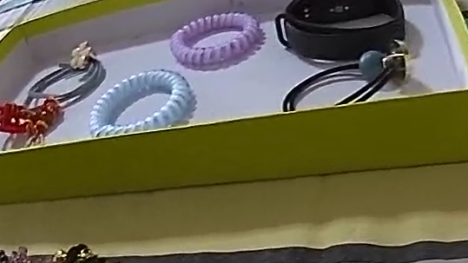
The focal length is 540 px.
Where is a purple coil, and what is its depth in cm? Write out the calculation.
Position in the image: (201, 56)
Opposite edges: (171, 52), (262, 29)
Span in the image = √((262 − 171)² + (52 − 29)²) = 94 px
True span ≈ 5.2 cm
Depth = focal length × true span / span in the image = 540 × 5.2 / 94 = 29.9 cm
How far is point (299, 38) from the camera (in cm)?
25.9
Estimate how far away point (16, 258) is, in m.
0.200
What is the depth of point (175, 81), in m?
0.265
